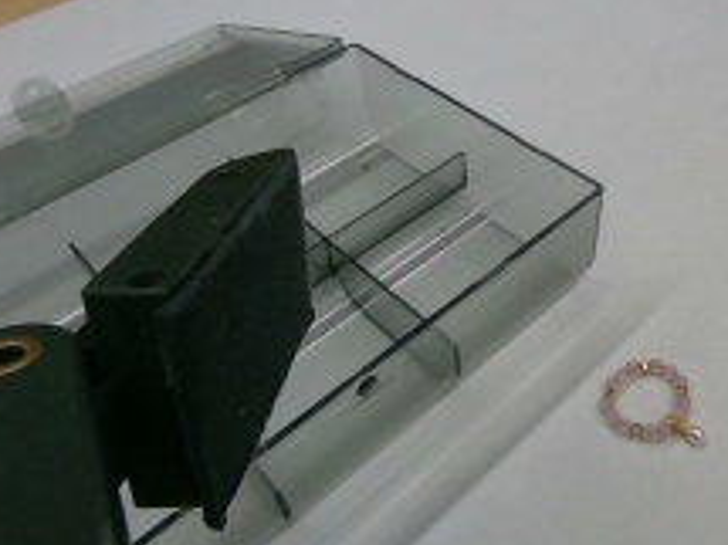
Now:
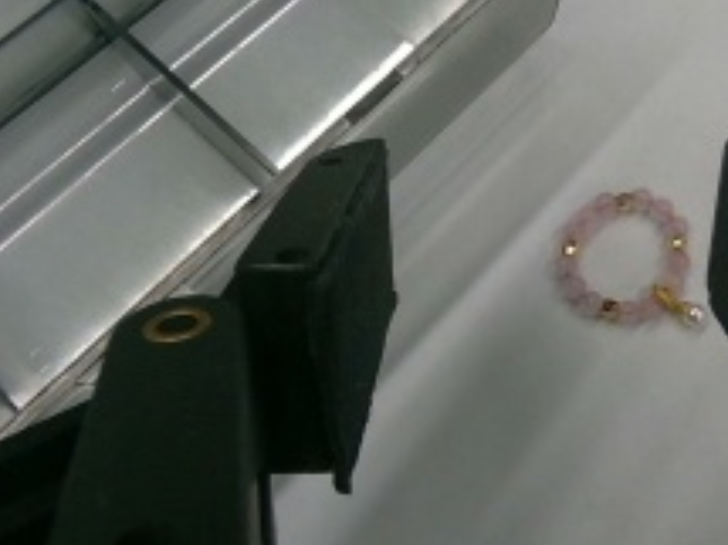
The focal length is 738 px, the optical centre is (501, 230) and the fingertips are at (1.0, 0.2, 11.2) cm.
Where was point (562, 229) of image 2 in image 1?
[605, 384]
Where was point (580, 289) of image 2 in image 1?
[618, 417]
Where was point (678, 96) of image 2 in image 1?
[680, 306]
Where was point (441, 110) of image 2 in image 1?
[519, 317]
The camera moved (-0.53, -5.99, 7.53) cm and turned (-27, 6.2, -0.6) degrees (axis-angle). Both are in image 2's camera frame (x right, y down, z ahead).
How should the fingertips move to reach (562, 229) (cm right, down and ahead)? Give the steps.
Match in image 1: (605, 384)
Lens distortion: small
With the camera's turn undone = (605, 384) rotated by (27, -6.2, 0.6) degrees = (524, 30)
Shift in y = 30 - 229 = -199 px
Pixels from centre = 30 - 230 = -200 px
Depth = (focal length × move down - pixels from centre × move ahead) / shift = (738 × (-5.99) - (-200) × 7.53) / (-199) = (-4420.62 - (-1506)) / (-199) = -2914.62 / (-199) = 14.6 cm
Right of the camera = (x - centre x) × depth / focal length = (562 - 501) × 14.6 / 738 = 1.2 cm
Down from the camera = (y - centre y) × depth / focal length = (229 - 230) × 14.6 / 738 = 0.0 cm
From the fingertips = (right, down, depth) - fingertips = (1.2, 0.0, 14.6) - (1.0, 0.2, 11.2) = (0.2, -0.2, 3.4) cm
If I closed now, would that point be between the fingertips? no
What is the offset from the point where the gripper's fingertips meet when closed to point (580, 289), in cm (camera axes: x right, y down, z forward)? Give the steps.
Match in image 1: (618, 417)
Lens distortion: small
With the camera's turn undone = (618, 417) rotated by (27, -6.2, 0.6) degrees = (535, 63)
Shift in y = 63 - 289 = -226 px
Pixels from centre = 63 - 230 = -167 px
Depth = (focal length × move down - pixels from centre × move ahead) / shift = (738 × (-5.99) - (-167) × 7.53) / (-226) = (-4420.62 - (-1257.51)) / (-226) = -3163.11 / (-226) = 14.0 cm
Right of the camera = (x - centre x) × depth / focal length = (580 - 501) × 14.0 / 738 = 1.5 cm
Down from the camera = (y - centre y) × depth / focal length = (289 - 230) × 14.0 / 738 = 1.1 cm
From the fingertips = (right, down, depth) - fingertips = (1.5, 1.1, 14.0) - (1.0, 0.2, 11.2) = (0.5, 0.9, 2.8) cm
If I closed now, would that point be between the fingertips? no
